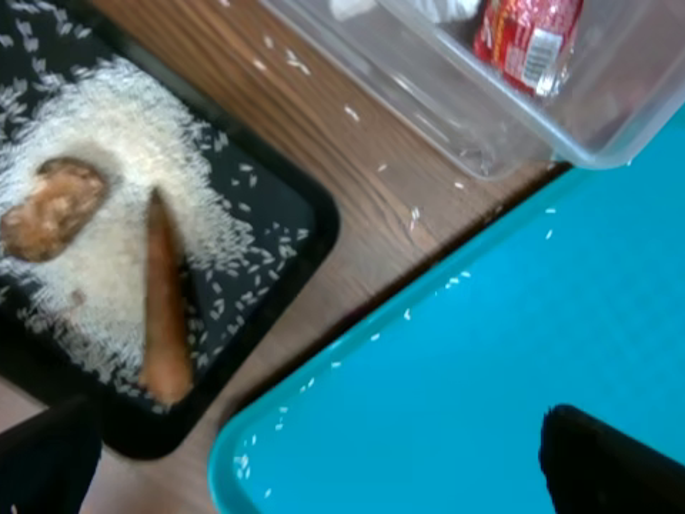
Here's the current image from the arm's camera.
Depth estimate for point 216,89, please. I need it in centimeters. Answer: roughly 27.2 centimeters
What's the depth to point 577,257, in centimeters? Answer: roughly 31.2 centimeters
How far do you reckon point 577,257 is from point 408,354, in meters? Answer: roughly 0.129 meters
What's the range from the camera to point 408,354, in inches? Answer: roughly 12.0 inches
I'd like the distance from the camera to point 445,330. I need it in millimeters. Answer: roughly 306 millimeters
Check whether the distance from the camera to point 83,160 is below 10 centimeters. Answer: no
